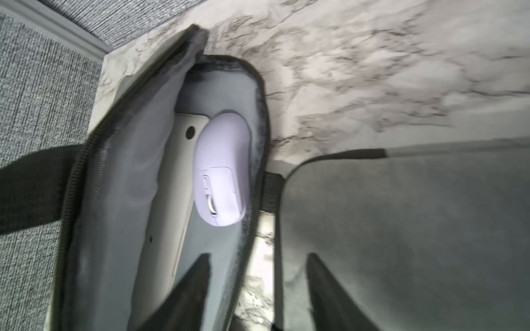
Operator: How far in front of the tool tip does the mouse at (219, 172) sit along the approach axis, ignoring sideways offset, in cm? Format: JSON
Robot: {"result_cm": 7.9}
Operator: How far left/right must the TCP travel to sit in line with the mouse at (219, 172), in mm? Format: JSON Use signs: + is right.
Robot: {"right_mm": -37}
